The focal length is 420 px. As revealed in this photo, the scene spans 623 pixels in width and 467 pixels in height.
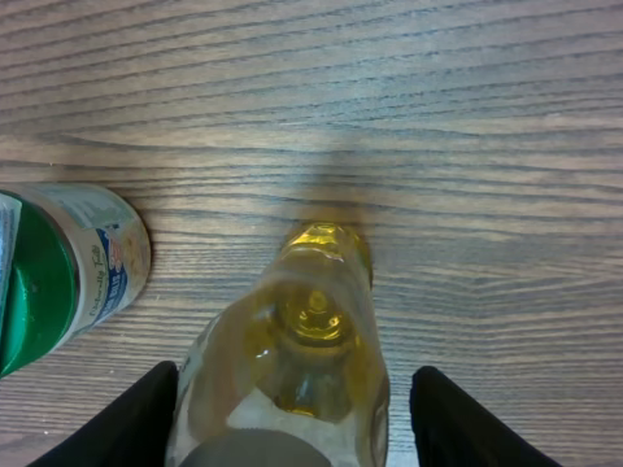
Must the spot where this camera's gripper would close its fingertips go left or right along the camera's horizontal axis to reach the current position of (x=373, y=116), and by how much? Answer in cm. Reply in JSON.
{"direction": "right", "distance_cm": 2.9}

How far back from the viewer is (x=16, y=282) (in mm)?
124

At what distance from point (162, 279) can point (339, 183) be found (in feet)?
0.33

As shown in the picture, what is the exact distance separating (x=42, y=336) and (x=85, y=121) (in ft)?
0.37

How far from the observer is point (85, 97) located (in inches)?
7.94

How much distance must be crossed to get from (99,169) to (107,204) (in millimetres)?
31

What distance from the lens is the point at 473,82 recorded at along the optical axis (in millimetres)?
184

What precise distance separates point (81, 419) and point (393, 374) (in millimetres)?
171

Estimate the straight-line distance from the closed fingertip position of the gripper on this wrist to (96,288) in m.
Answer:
0.11

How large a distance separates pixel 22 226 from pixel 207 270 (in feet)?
0.29

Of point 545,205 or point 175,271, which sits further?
point 175,271

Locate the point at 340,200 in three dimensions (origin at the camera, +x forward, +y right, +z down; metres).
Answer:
(0.197, 0.014, -0.016)

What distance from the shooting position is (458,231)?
0.19m

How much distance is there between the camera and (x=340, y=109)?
0.627 feet

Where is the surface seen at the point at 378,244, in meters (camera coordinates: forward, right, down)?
(0.198, 0.031, 0.005)

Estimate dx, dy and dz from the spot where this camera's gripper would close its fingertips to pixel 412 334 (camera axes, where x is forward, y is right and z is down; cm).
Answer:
(10.8, 4.9, 1.4)

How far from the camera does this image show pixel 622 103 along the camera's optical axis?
0.588ft

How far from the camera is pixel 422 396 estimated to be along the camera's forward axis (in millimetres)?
88

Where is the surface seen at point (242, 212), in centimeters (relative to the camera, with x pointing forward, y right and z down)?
(20.2, -3.3, -1.0)

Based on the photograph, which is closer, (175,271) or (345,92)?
(345,92)

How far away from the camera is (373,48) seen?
0.19 metres

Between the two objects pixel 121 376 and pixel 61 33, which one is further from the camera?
pixel 121 376

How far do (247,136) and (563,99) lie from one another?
141 mm

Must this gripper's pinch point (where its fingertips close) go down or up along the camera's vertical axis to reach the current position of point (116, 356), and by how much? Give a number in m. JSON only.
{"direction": "down", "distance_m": 0.030}

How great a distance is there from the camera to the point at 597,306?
19.2 centimetres
